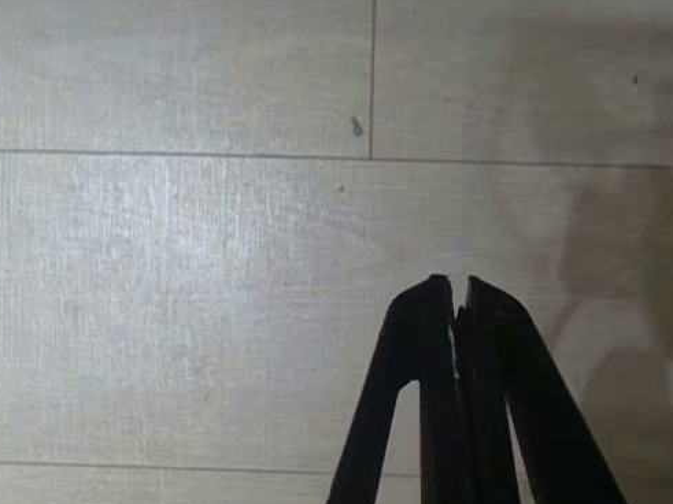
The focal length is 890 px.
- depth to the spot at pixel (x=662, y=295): 0.533 m
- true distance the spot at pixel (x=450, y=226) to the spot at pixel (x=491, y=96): 0.079 m
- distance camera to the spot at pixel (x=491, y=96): 0.529 m
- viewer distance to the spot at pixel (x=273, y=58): 0.536 m
